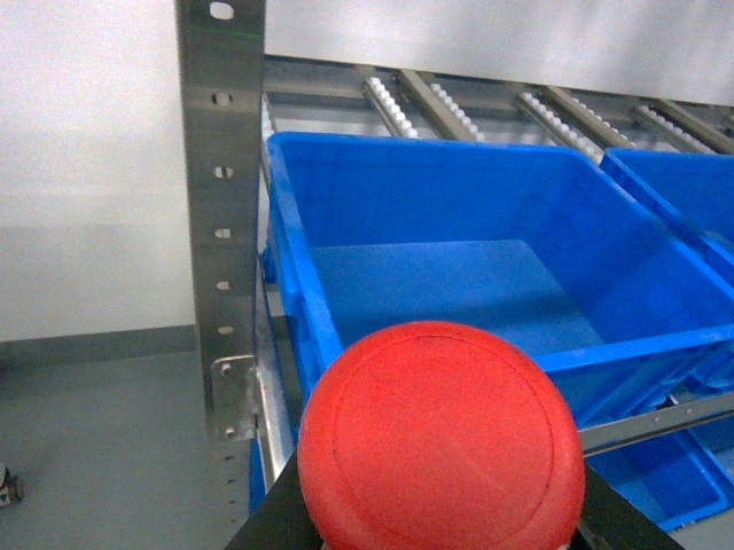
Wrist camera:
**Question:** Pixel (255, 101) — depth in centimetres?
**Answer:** 30 cm

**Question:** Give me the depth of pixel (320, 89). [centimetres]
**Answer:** 108 cm

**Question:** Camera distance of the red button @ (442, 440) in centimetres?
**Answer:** 6 cm

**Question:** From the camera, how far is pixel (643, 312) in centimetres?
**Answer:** 53 cm

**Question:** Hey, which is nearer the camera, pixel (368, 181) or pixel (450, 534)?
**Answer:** Pixel (450, 534)

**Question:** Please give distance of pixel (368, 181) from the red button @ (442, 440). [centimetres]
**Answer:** 50 cm

